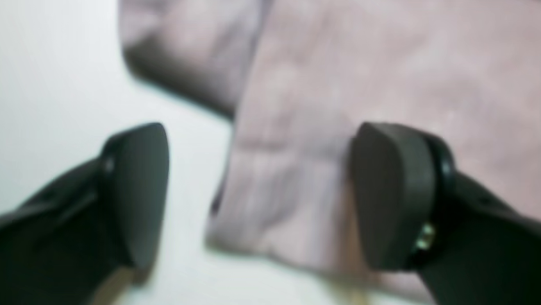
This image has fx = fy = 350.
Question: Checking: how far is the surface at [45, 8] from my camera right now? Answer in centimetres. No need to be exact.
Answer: around 11 cm

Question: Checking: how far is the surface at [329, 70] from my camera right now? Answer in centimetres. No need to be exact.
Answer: around 13 cm

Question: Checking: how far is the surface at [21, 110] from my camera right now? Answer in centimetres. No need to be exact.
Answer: around 10 cm

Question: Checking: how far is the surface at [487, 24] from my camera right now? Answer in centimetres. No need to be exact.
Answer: around 15 cm

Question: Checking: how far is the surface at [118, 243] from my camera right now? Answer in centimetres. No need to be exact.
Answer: around 8 cm

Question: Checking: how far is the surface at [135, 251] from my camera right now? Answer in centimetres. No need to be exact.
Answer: around 8 cm

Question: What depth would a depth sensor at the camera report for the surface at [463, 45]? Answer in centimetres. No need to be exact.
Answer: around 15 cm

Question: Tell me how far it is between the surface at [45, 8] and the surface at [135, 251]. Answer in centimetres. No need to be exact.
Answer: around 8 cm

